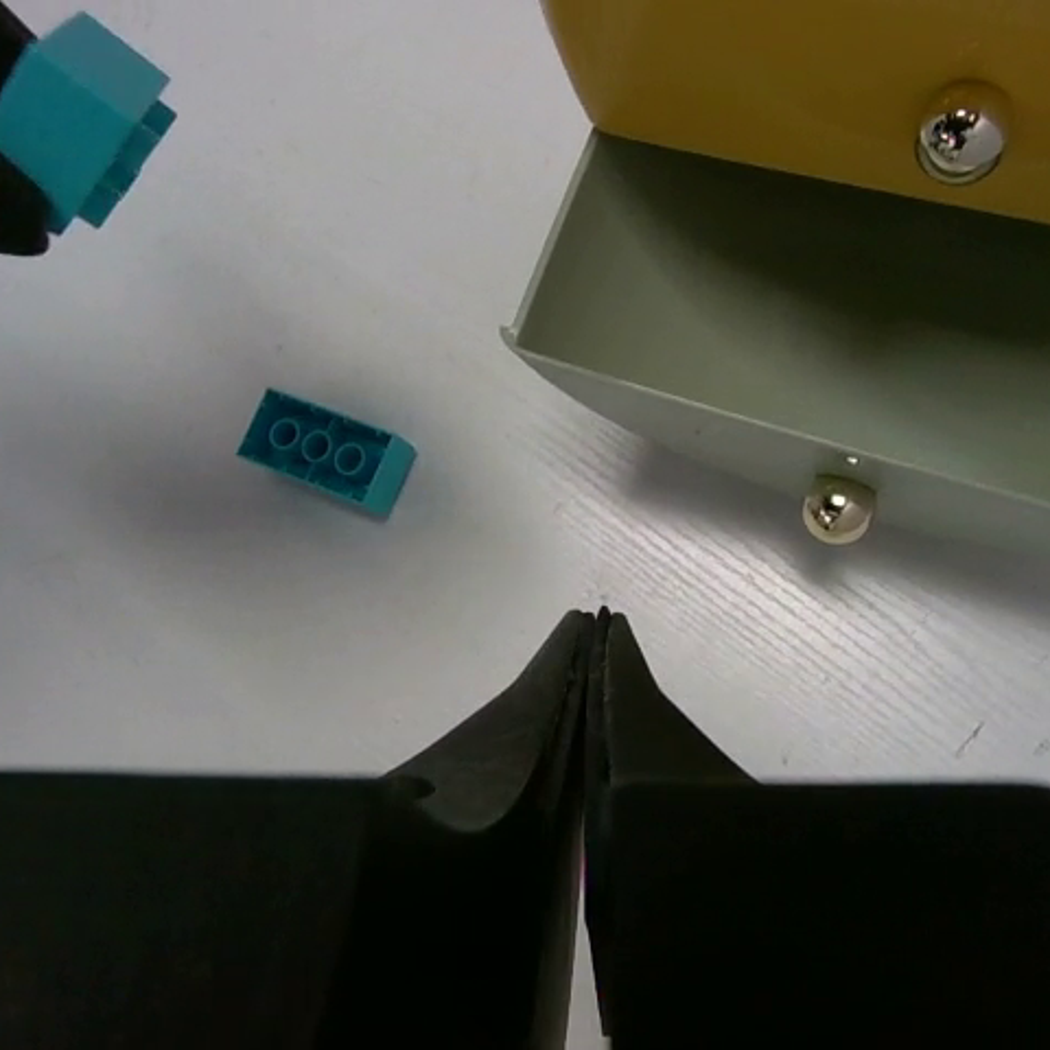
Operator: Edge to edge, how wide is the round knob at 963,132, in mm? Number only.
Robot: 20
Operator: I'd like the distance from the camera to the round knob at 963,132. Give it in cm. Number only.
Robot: 19.8
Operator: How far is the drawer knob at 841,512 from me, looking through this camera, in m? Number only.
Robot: 0.261
